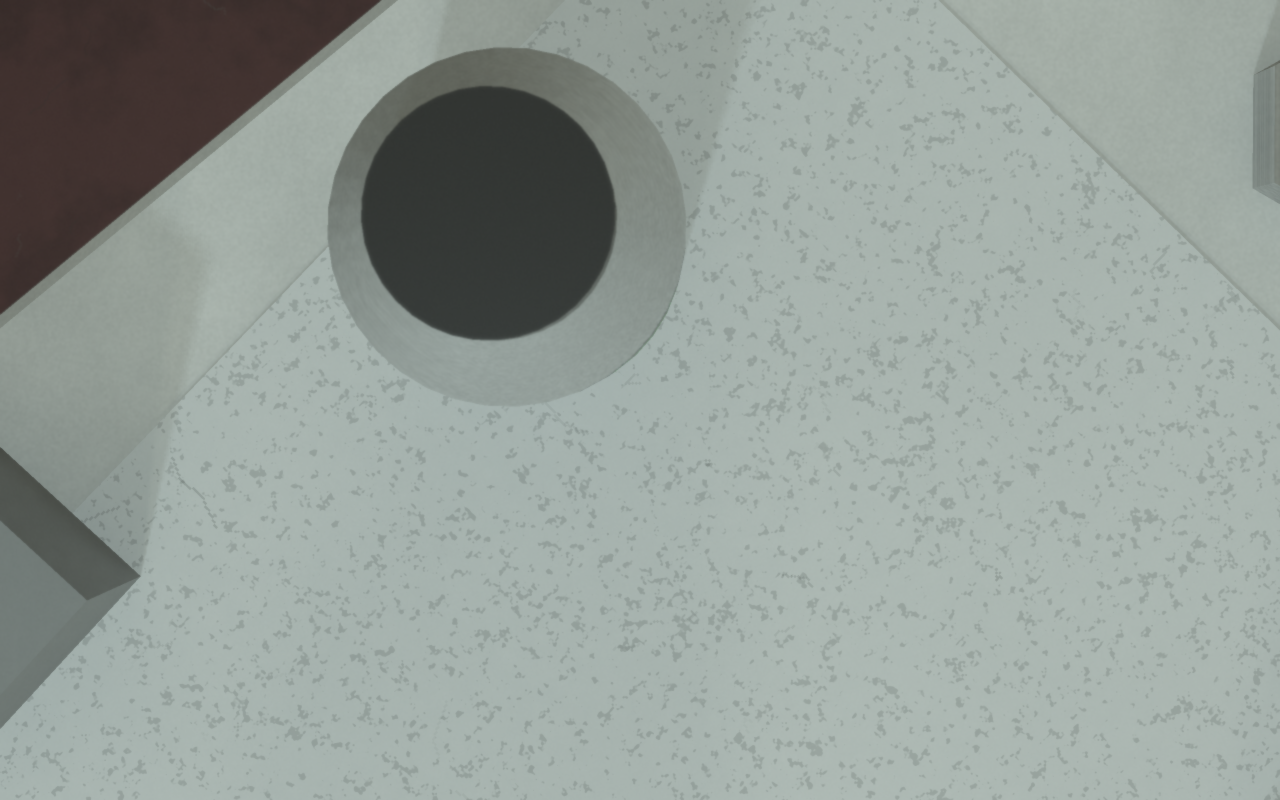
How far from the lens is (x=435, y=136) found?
33.7cm

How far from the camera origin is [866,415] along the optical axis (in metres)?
0.470

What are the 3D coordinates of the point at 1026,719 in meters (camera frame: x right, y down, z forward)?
(0.064, 0.053, 0.471)

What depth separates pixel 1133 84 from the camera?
469 mm

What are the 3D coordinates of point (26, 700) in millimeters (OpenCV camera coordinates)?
(-101, 50, 472)

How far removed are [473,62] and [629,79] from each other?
100 mm

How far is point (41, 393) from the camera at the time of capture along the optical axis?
1.548ft

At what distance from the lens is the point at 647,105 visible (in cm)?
46.9

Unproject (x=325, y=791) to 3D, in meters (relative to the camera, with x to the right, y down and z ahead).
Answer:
(-0.052, 0.065, 0.472)

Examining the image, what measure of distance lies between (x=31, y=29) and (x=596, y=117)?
971mm

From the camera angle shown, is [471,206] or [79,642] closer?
[471,206]

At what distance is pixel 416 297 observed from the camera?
13.27 inches

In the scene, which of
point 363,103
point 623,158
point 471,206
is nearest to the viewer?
point 471,206

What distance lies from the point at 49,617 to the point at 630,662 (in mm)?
98

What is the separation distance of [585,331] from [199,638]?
0.447 feet

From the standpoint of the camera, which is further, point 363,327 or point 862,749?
point 862,749

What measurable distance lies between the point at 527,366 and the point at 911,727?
0.134 m

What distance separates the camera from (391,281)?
337 millimetres

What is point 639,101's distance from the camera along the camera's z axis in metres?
0.469

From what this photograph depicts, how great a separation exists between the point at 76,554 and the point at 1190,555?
18.0cm

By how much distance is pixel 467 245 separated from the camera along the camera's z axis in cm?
33.7

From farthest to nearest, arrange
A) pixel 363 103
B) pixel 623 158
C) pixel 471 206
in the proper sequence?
pixel 363 103
pixel 623 158
pixel 471 206

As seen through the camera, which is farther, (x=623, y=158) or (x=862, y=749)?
(x=862, y=749)
